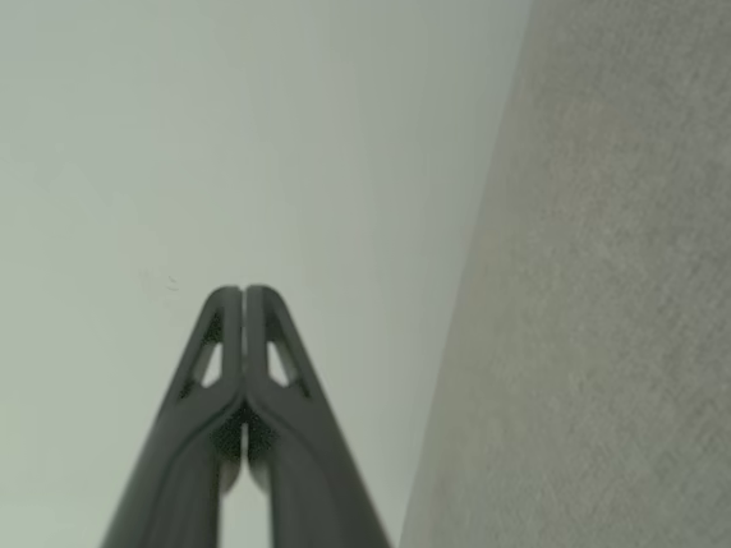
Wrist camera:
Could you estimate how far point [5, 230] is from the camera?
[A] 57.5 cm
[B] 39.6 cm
[A] 57.5 cm
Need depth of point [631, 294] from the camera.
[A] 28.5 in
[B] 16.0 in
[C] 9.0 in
[C] 9.0 in
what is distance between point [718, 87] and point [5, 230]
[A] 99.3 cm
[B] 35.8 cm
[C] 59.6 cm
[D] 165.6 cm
[C] 59.6 cm
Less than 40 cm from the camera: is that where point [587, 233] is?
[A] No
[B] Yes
[B] Yes
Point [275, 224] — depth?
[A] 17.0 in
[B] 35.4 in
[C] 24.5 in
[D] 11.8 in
[C] 24.5 in
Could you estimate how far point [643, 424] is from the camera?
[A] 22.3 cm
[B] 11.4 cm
[A] 22.3 cm
